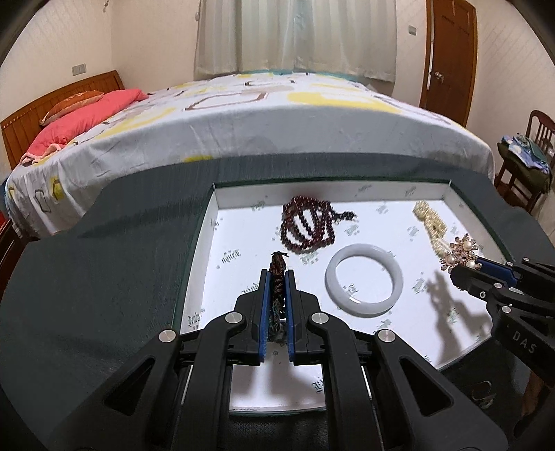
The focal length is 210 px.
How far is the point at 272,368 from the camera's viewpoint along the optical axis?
0.392 feet

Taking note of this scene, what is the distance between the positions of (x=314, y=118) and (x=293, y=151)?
0.077 meters

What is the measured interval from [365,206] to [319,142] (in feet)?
0.665

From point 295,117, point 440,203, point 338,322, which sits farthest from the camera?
point 295,117

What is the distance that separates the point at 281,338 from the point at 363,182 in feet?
0.636

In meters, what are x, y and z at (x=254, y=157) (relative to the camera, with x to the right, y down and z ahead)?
(-0.043, -0.119, 0.369)

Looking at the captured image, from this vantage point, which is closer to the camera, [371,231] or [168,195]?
[371,231]

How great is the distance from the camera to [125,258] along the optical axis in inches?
7.51

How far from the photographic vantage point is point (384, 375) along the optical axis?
0.048 m

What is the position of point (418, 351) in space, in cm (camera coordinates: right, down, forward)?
(10.8, 9.8, 11.5)

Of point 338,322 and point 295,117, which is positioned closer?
point 338,322

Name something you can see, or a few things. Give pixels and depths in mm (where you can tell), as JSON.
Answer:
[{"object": "pearl-and-rhinestone brooch", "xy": [461, 254]}, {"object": "white tray", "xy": [242, 221], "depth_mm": 227}, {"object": "pale jade bangle", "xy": [364, 278]}, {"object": "pearl strand", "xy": [430, 221]}, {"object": "dark red bead strand", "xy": [307, 223]}]

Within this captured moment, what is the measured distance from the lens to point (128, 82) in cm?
127.8

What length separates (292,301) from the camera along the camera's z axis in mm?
89

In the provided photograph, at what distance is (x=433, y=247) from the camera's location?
18.9 centimetres

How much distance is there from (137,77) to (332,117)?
1.996 m

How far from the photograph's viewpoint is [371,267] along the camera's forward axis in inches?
7.01

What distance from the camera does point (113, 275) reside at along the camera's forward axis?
173 mm
